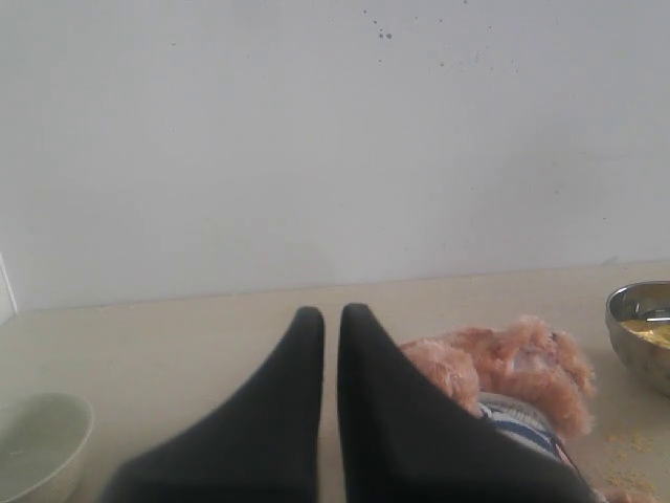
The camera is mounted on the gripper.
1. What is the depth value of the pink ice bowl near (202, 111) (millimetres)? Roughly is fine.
I don't see the pink ice bowl anywhere in the frame.
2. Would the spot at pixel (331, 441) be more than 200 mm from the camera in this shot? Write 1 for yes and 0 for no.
1
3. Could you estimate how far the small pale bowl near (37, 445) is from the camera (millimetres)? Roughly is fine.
407 mm.
